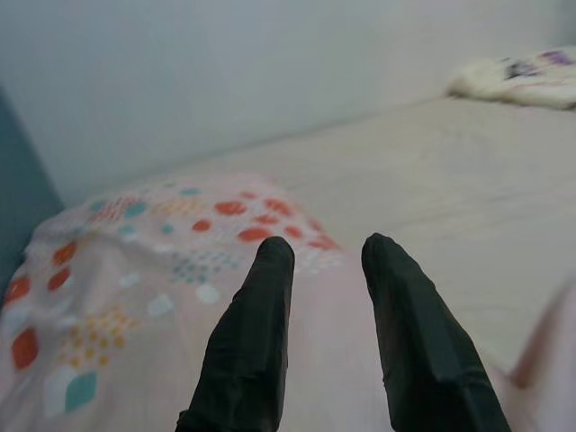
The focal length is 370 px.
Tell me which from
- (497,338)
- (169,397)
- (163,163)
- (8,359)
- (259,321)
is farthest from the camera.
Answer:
(163,163)

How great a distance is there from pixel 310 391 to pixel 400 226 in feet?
1.38

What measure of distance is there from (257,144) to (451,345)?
2.996 ft

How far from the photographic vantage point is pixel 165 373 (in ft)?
0.73

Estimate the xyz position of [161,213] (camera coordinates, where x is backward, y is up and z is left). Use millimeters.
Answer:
(-390, 1, 139)

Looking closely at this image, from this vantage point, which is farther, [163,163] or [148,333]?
[163,163]

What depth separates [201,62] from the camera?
0.82m

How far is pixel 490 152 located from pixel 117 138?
826 millimetres

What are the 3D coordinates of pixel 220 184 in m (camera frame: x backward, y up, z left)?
(-0.472, 0.040, 0.092)

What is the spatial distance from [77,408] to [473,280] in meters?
0.44

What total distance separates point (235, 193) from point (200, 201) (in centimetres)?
4.7

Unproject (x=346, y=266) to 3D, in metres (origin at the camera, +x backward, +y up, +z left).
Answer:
(-0.317, -0.045, -0.047)

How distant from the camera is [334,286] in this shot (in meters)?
0.28

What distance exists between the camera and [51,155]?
766mm

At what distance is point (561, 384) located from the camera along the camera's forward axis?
33.8cm

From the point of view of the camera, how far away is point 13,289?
13.80 inches

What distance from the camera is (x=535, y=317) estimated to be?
408mm

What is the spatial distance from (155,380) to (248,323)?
189mm

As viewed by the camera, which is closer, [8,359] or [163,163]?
[8,359]

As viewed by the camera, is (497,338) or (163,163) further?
(163,163)

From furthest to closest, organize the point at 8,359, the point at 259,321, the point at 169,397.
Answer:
1. the point at 8,359
2. the point at 169,397
3. the point at 259,321

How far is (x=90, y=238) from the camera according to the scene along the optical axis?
1.215ft

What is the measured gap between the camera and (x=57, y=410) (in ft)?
0.73
